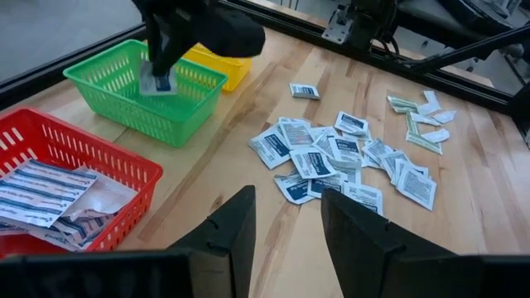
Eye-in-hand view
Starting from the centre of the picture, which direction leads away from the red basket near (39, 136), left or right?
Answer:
right
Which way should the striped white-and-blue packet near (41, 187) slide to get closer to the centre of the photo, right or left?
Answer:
right
